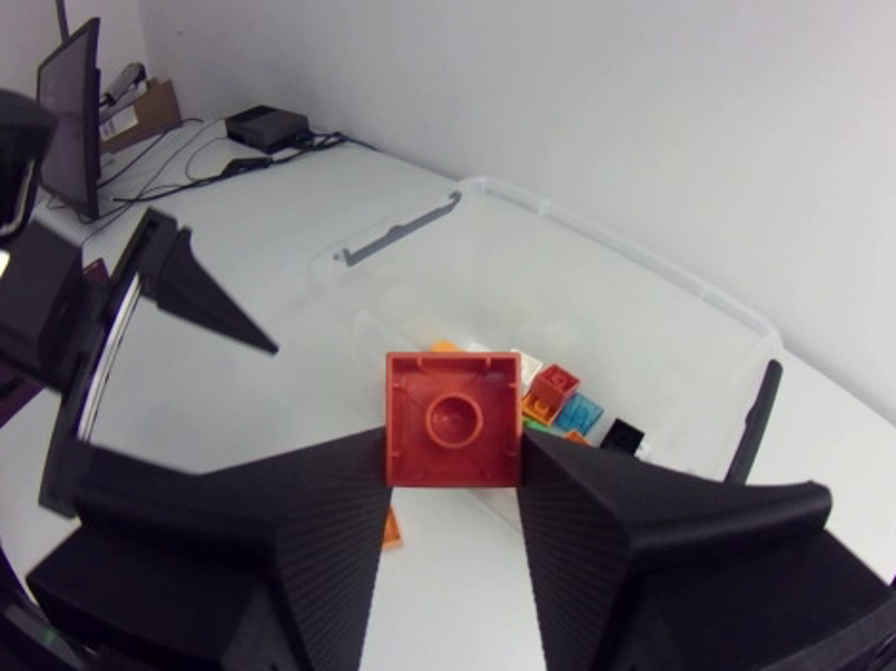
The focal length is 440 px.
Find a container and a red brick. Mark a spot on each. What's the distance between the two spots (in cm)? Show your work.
Container: pixel (633, 259), depth: about 29.7 cm
Red brick: pixel (451, 421), depth: about 10.1 cm
Offset in the image plane: about 14.6 cm
Depth offset = 29.7 - 10.1 = 19.6 cm
Straight-line distance = sqrt(offset in the image plane^2 + depth offset^2) = sqrt(14.6^2 + 19.6^2) = 24.4 cm
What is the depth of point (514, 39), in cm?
51.0
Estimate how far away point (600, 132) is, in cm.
51.7
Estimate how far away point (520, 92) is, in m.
0.56
